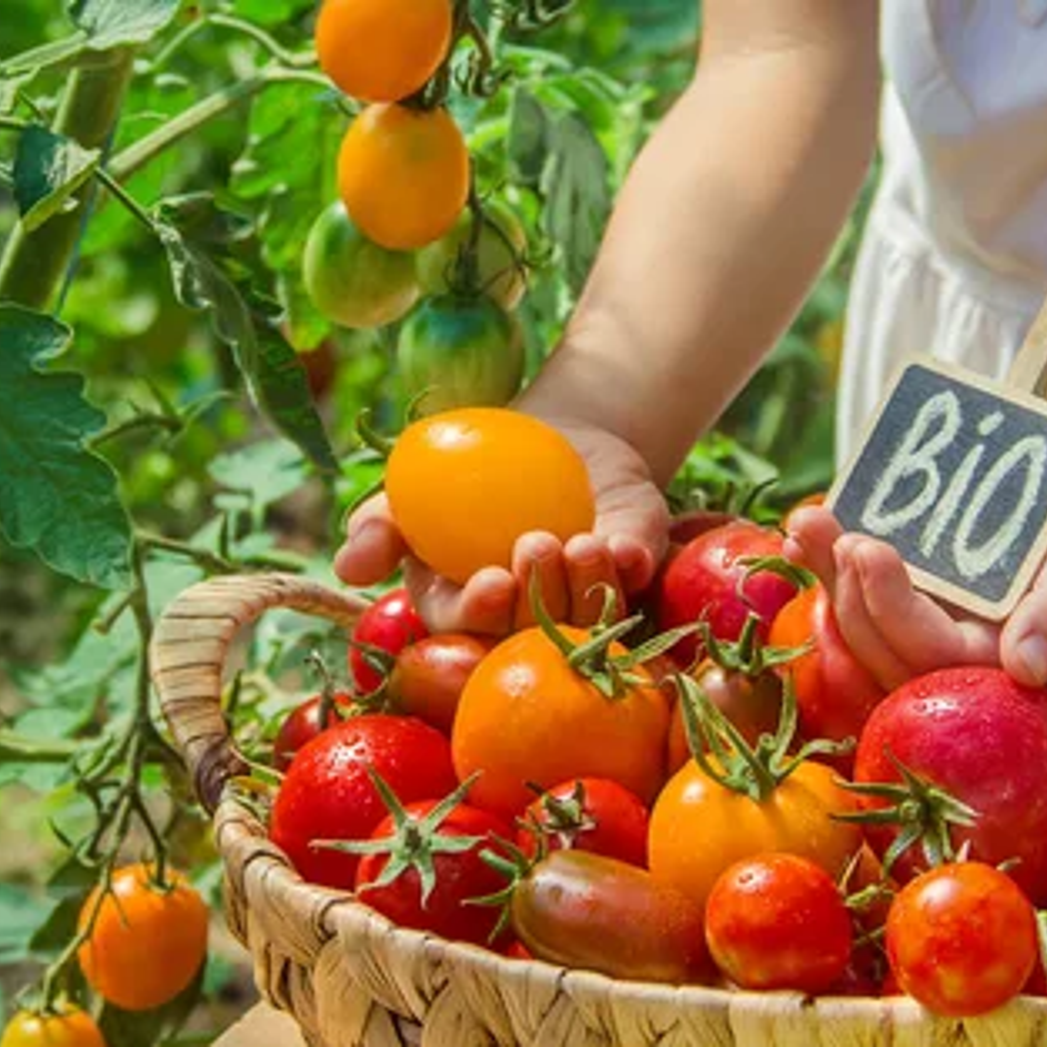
<question>For a two-finger grasp, how wide is the orange tomato at pixel (553, 724) in inches?</question>
<answer>About 2.5 inches</answer>
<question>In three-dimensional space, how far apart are the tomato plant leaf at pixel (21, 439) and the red tomato at pixel (988, 774) in inches?</question>
<answer>About 12.4 inches</answer>
<question>how long the green tomato at pixel (356, 275) in real life
Use inches.</question>
<answer>About 1.8 inches</answer>
